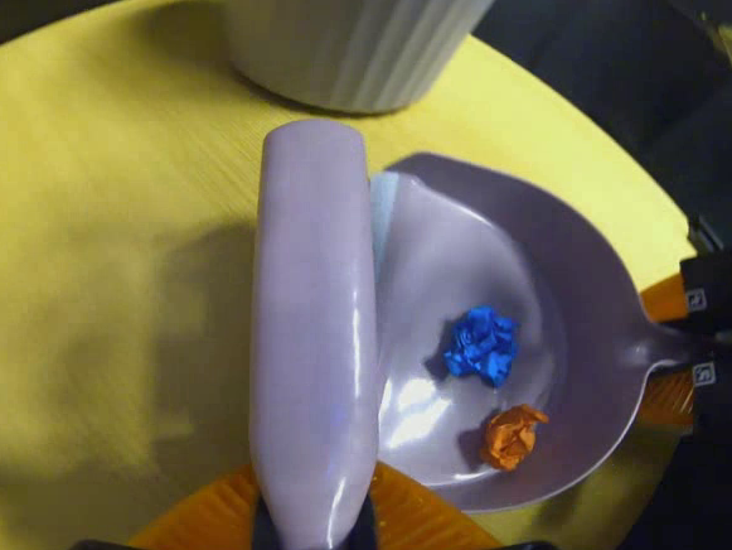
Query: What's the distance from my viewpoint to the spot at (547,324)? Tell me briefly.
Result: It's 0.239 m away.
Query: Range to the spot at (388,482)? Tell me briefly.
Result: Depth: 0.117 m.
Query: The spot at (334,289) is how far from the camera? Tell me briefly.
Result: The depth is 0.118 m.
Query: Give the 3D distance separating the spot at (334,289) and the spot at (267,302). Tell me briefly.
Result: About 0.020 m.
Query: How far does the spot at (591,158) sit from the spot at (547,324)? Tell me briefly.
Result: Roughly 0.240 m in a straight line.
